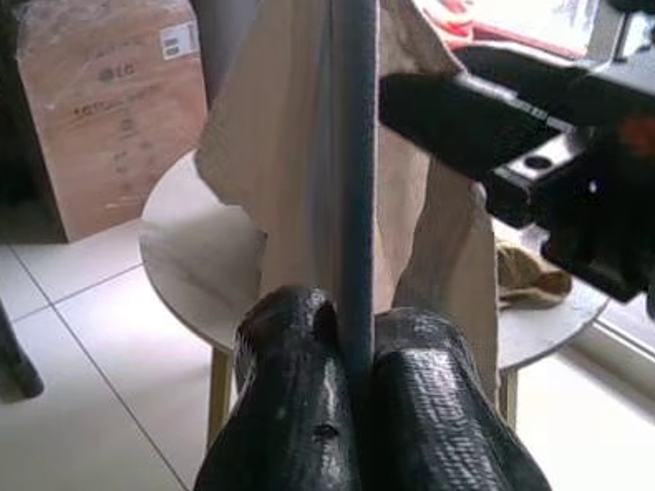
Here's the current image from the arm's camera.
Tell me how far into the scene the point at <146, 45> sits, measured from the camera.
128.0cm
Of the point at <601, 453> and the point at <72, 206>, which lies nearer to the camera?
the point at <601, 453>
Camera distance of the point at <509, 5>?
119.5cm
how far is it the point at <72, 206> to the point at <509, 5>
90.2cm
